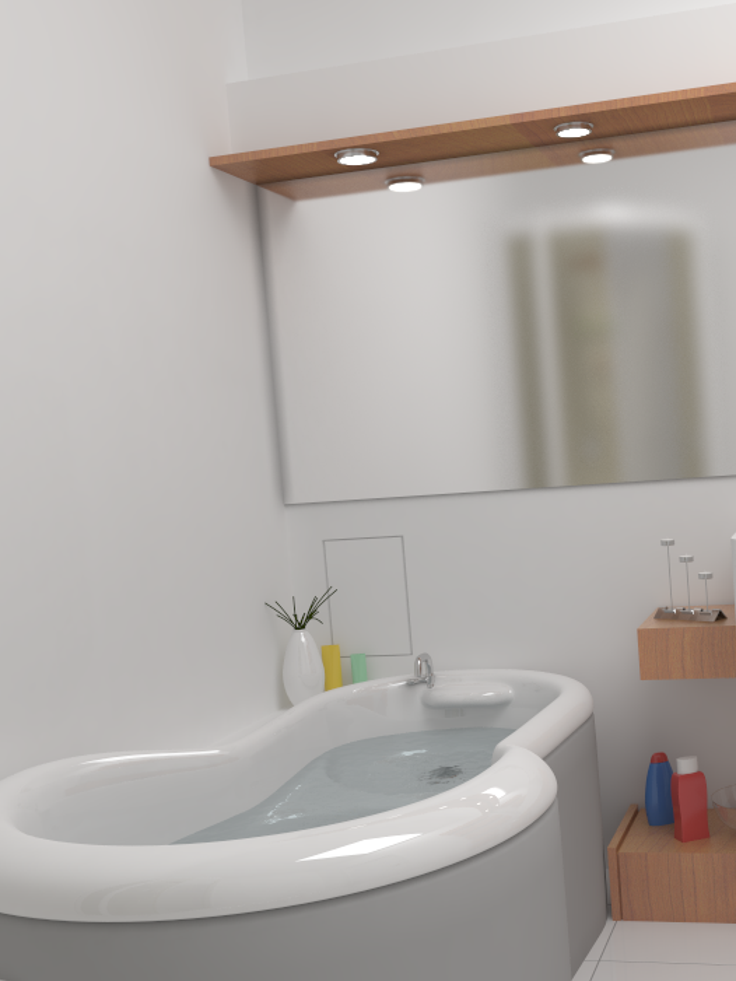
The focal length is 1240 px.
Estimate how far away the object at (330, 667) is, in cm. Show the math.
Opposite edges: (329, 644), (334, 688)
Physical size ≈ 12.5 cm
Size in pixels = √((334 − 329)² + (688 − 644)²) = 44 px
Distance = focal length × physical size ÷ size in pixels = 1240 × 12.5 ÷ 44 = 352.3 cm
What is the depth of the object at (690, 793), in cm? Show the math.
Opposite edges: (687, 756), (692, 841)
Physical size ≈ 20.9 cm
Size in pixels = √((692 − 687)² + (841 − 756)²) = 85 px
Distance = focal length × physical size ÷ size in pixels = 1240 × 20.9 ÷ 85 = 304.9 cm
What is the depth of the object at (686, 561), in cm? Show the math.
Opposite edges: (654, 614), (725, 614)
Physical size ≈ 17.2 cm
Size in pixels = 725 − 654 = 71 px
Distance = focal length × physical size ÷ size in pixels = 1240 × 17.2 ÷ 71 = 300.4 cm
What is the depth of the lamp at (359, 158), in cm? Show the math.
Opposite edges: (334, 157), (378, 157)
Physical size ≈ 11.2 cm
Size in pixels = 378 − 334 = 44 px
Distance = focal length × physical size ÷ size in pixels = 1240 × 11.2 ÷ 44 = 315.6 cm
